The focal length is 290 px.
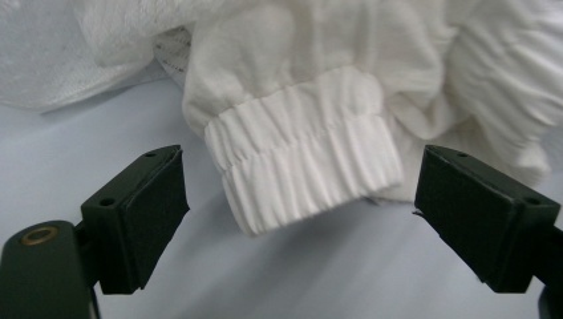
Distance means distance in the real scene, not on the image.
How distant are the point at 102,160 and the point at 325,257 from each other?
101 millimetres

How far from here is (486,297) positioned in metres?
0.124

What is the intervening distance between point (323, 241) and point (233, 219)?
1.55 inches

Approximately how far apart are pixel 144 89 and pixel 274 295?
0.355ft

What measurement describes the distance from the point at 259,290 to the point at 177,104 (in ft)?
0.296

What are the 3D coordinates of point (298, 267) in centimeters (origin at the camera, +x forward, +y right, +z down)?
(11.7, 0.7, 4.4)

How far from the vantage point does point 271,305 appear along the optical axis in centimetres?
11.1

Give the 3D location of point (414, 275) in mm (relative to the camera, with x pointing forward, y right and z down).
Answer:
(121, 56, 49)

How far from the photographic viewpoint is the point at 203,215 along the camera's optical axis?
11.9cm

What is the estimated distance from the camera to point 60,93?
12.5 cm

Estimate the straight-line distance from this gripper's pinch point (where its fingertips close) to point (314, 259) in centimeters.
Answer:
4.0

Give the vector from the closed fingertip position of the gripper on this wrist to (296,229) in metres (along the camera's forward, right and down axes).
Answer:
(0.012, -0.003, 0.028)

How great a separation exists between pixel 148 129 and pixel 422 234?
0.132 meters

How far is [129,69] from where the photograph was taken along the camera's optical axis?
133mm

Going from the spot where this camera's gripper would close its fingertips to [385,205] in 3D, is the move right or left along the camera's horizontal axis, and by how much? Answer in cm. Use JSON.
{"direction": "right", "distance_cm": 3.8}

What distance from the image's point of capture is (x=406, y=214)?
13.3cm

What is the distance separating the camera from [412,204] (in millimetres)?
134

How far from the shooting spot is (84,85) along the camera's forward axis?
0.128 metres

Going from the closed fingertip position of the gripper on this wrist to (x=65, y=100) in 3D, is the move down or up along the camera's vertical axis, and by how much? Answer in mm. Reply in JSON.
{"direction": "up", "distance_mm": 28}

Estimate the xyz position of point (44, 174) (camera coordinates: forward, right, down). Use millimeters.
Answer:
(113, -94, 6)

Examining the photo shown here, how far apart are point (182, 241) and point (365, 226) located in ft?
0.255

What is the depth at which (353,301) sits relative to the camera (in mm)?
113
